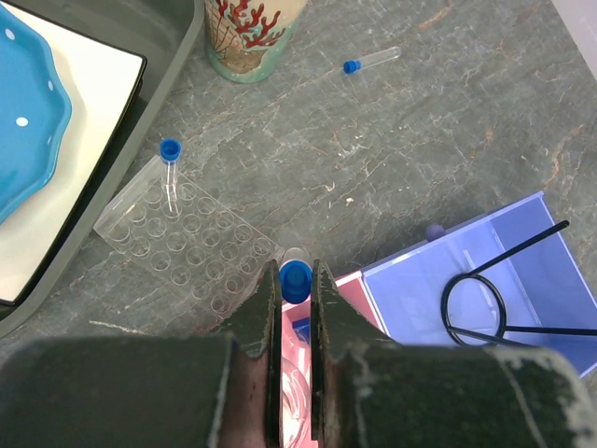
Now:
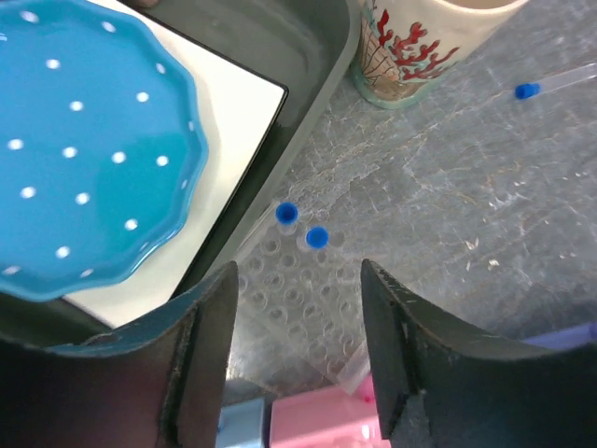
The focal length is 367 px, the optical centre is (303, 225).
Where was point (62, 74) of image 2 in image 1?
out of view
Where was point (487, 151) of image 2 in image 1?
[330, 113]
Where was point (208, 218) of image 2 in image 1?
[80, 177]
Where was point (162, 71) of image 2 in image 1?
[12, 37]
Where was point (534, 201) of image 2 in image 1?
[372, 149]
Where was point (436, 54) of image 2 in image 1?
[264, 18]
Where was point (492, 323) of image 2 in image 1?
[356, 248]
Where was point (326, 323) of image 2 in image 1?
[213, 268]
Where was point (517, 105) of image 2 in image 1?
[346, 78]
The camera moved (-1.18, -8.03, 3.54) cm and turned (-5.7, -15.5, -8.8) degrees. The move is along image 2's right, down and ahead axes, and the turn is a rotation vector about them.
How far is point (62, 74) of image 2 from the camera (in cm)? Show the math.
Match in image 1: out of view, so can't triangulate
Estimated depth ≈ 24.8 cm
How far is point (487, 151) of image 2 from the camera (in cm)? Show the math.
Match in image 1: (330, 113)
Lens distortion: small
Without the rotation = (330, 113) rotated by (5.7, 15.5, 8.8) degrees = (459, 77)
Shift in y = 77 − 151 = -74 px
Pixels from centre = 77 − 225 = -148 px
Depth = (focal length × move down − pixels from centre × move ahead) / shift = (367 × (-8.03) − (-148) × 3.54) / (-74) = (-2947.01 − (-523.92)) / (-74) = -2423.09 / (-74) = 32.7 cm
